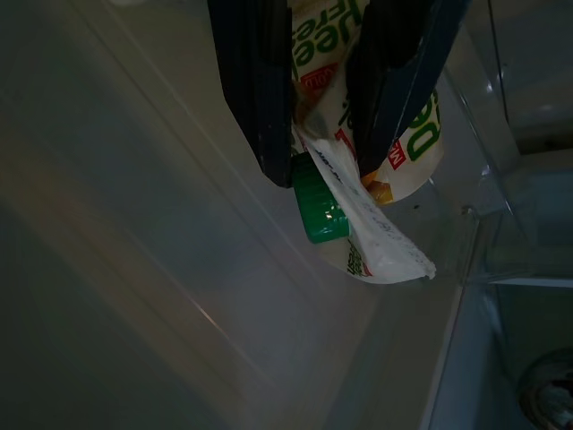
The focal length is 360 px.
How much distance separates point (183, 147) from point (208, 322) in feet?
0.330

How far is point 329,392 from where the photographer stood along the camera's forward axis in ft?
0.848

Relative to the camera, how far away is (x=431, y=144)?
10.4cm

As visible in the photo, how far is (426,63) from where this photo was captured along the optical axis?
0.067 m

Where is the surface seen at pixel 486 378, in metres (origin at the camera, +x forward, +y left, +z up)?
(0.414, -0.234, -0.185)

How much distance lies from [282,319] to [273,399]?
0.052 metres

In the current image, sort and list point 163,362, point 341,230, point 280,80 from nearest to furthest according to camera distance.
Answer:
point 280,80 → point 341,230 → point 163,362

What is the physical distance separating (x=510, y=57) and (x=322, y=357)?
46.7 cm

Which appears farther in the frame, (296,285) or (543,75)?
(543,75)

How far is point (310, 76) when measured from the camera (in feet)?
0.298

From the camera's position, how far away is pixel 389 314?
0.997 feet

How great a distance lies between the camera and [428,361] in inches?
10.49

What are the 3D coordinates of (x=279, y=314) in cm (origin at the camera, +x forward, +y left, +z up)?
(23.7, 0.5, -6.2)

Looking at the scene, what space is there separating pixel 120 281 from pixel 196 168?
74mm

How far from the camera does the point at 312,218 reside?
0.315 feet

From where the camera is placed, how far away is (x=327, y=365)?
0.851ft

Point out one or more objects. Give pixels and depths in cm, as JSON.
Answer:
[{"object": "green cap", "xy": [318, 212], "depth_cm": 9.5}, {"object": "pouch", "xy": [394, 171], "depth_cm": 10.1}]

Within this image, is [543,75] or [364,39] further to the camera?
[543,75]
